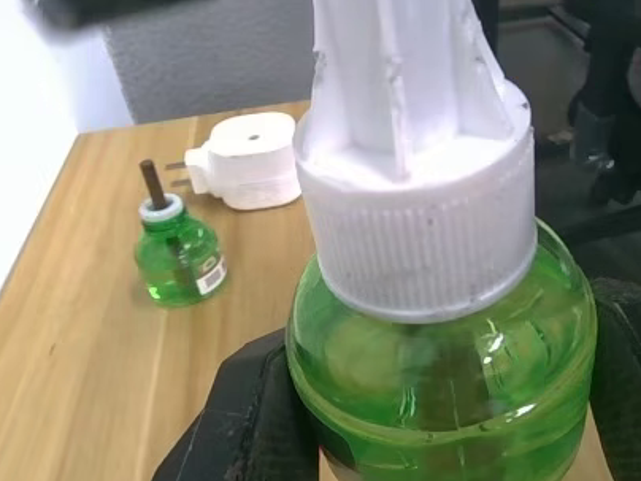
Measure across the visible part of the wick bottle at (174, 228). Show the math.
Actual span ≈ 3.4 cm
Edges: (137, 243), (199, 220)
Span in pixels = √((199 - 137)² + (243 - 220)²) = 66 px
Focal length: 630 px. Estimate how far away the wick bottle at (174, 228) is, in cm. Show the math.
Depth = focal length · actual span / span in pixels = 630 · 3.4 / 66 = 32.5 cm
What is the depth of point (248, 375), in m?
0.079
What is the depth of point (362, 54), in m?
0.062
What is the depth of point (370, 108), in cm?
6.4
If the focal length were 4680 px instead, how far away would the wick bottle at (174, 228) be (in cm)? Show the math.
Depth = focal length · actual span / span in pixels = 4680 · 3.4 / 66 = 241.1 cm
